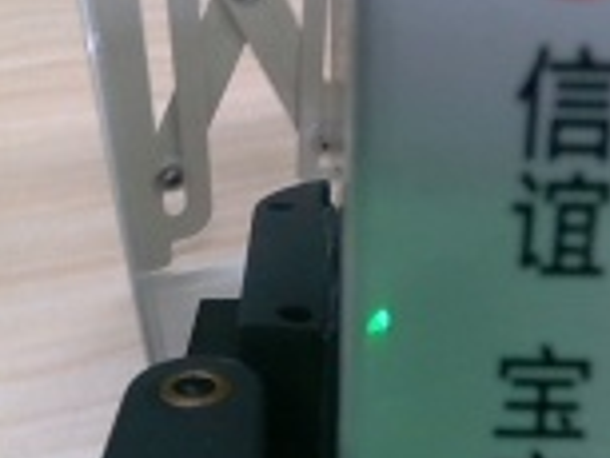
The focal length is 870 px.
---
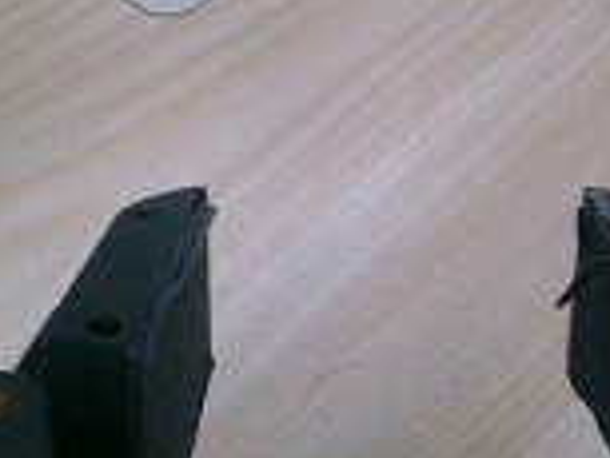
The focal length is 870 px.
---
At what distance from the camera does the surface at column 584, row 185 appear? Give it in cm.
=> Approximately 18 centimeters
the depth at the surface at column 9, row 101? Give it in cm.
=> Approximately 20 centimeters
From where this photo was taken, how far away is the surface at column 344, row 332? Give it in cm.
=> Approximately 16 centimeters
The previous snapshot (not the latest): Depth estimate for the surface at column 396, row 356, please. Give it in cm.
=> Approximately 5 centimeters
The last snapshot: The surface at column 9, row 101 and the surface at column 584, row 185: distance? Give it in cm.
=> Approximately 13 centimeters
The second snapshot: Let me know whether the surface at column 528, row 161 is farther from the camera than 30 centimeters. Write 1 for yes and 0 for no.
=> 0
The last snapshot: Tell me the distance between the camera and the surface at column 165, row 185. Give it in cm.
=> Approximately 18 centimeters
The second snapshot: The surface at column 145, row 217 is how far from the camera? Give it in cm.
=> Approximately 10 centimeters
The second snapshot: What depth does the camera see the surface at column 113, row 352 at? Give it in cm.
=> Approximately 7 centimeters
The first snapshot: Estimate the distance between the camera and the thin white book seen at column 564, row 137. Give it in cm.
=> Approximately 4 centimeters
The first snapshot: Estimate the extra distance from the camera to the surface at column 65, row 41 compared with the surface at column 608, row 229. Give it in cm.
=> Approximately 31 centimeters
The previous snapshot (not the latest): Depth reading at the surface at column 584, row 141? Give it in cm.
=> Approximately 4 centimeters
